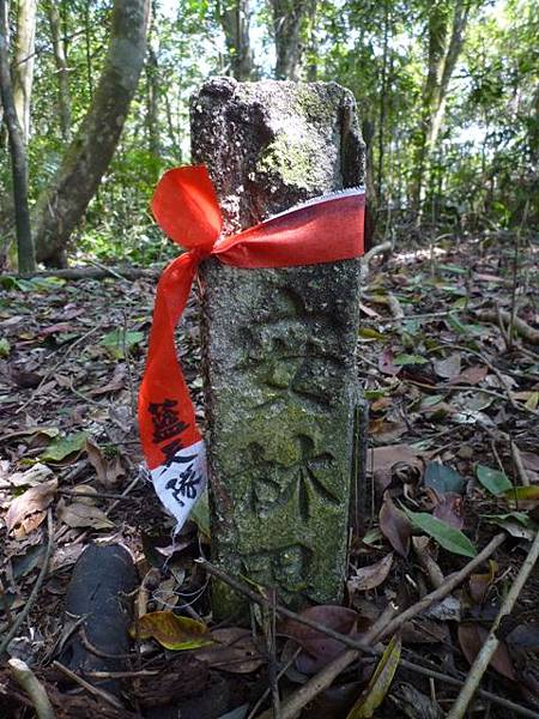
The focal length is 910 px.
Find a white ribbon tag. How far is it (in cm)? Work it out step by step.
Position in the image: (182, 481)
Edge pixels: (174, 532), (194, 443)
Size in the image = sqrt((194 - 174)^2 + (532 - 443)^2) = 91 px
Real size ≈ 7.0 cm
Depth = focal length * real size / size in the image = 910 * 7.0 / 91 = 70.0 cm
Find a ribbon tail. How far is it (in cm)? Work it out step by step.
Position in the image: (170, 402)
Edge pixels: (168, 267), (175, 531)
Size in the image = sqrt((175 - 168)^2 + (531 - 267)^2) = 264 px
Real size ≈ 19.9 cm
Depth = focal length * real size / size in the image = 910 * 19.9 / 264 = 68.6 cm
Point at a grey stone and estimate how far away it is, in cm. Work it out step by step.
Position in the image: (278, 344)
Edge pixels: (274, 82), (292, 606)
Size in the image = sqrt((292 - 274)^2 + (606 - 82)^2) = 524 px
Real size ≈ 38.9 cm
Depth = focal length * real size / size in the image = 910 * 38.9 / 524 = 67.6 cm
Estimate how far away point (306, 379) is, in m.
0.68
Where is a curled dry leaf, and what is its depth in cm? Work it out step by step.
Position in the image: (320, 640)
Edge pixels: (296, 659), (355, 611)
Size in the image = sqrt((355 - 296)^2 + (659 - 611)^2) = 76 px
Real size ≈ 5.7 cm
Depth = focal length * real size / size in the image = 910 * 5.7 / 76 = 68.2 cm
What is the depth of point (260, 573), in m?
0.71
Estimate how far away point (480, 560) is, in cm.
74.6
